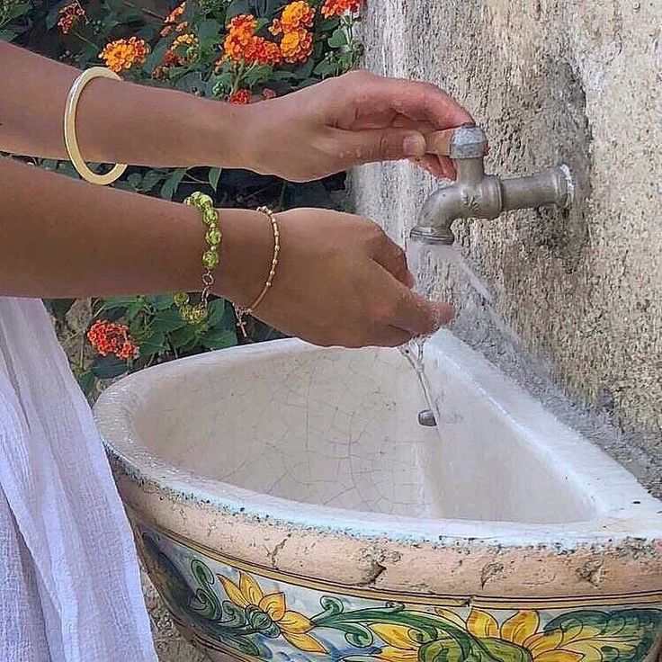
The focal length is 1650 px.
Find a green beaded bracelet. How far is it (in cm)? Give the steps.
Pixel: (207, 259)
Opposite edges: (195, 323), (210, 197)
Size in the image = sqrt((210 - 195)^2 + (323 - 197)^2) = 127 px
Actual size ≈ 7.1 cm
Distance = focal length * actual size / size in the image = 1650 * 7.1 / 127 = 92.2 cm
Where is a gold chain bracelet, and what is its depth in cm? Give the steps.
Pixel: (269, 278)
Opposite edges: (244, 336), (275, 215)
Size in the image = sqrt((275 - 244)^2 + (336 - 215)^2) = 125 px
Actual size ≈ 7.4 cm
Distance = focal length * actual size / size in the image = 1650 * 7.4 / 125 = 97.7 cm
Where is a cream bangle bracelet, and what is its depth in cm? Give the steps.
Pixel: (72, 128)
Opposite edges: (82, 73), (91, 183)
Size in the image = sqrt((91 - 82)^2 + (183 - 73)^2) = 110 px
Actual size ≈ 7.4 cm
Distance = focal length * actual size / size in the image = 1650 * 7.4 / 110 = 111.0 cm
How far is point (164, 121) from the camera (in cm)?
113.5
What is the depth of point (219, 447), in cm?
117.8
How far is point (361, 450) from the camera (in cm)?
124.5
